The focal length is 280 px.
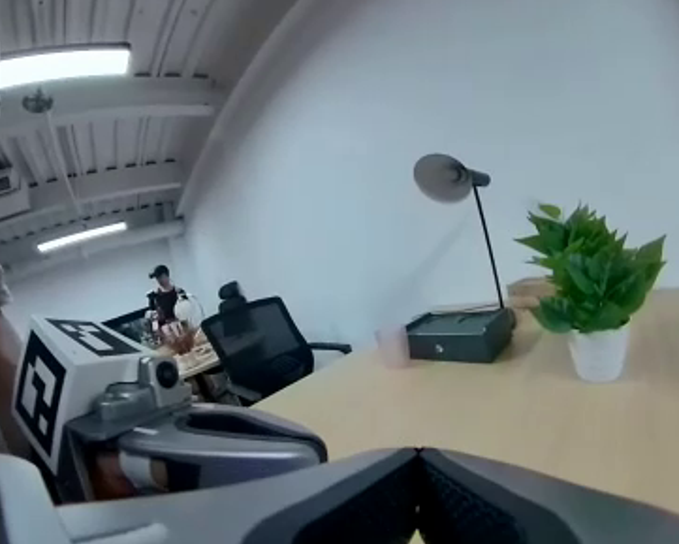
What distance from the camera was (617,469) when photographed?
0.477ft

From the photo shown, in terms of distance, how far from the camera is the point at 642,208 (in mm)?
505

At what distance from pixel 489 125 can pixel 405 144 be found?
36.9 centimetres

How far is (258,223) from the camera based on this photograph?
90.48 inches

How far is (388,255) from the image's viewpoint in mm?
1317

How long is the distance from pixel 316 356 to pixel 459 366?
154.0 cm

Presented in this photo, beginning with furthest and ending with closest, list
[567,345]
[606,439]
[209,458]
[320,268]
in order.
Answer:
[320,268] → [567,345] → [606,439] → [209,458]

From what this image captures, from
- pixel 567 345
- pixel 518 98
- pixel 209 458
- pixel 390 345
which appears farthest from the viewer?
pixel 518 98

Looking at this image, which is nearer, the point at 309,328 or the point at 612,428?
the point at 612,428

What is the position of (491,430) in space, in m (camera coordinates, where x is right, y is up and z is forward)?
(0.192, -0.208, 0.297)

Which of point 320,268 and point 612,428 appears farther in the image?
point 320,268

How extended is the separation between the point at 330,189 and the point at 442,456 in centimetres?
156.0

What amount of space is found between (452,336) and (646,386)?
0.366 metres

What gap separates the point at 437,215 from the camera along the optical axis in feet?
3.521

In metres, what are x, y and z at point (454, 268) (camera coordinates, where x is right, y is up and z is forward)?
(0.443, 0.023, 1.051)

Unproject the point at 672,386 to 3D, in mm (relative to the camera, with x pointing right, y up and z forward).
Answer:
(432, -141, 188)

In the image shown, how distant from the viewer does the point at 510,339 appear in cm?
54.7

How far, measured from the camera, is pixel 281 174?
6.251 feet

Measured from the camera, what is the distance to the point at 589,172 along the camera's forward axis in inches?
24.18

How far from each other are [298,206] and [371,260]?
676 mm

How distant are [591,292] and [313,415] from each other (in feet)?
1.742

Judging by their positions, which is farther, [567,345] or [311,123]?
[311,123]

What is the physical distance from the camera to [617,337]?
258 mm
